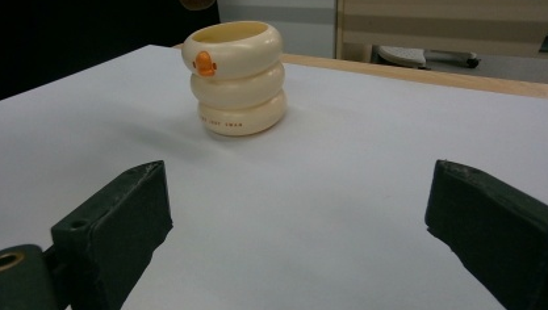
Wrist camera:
the cup at pixel (234, 78) depth value (centimetres)	26.7
the spot at (184, 68) depth value (centimetres)	50.3
the spot at (195, 21) depth value (centimetres)	133.3
the spot at (41, 164) depth value (centimetres)	30.4
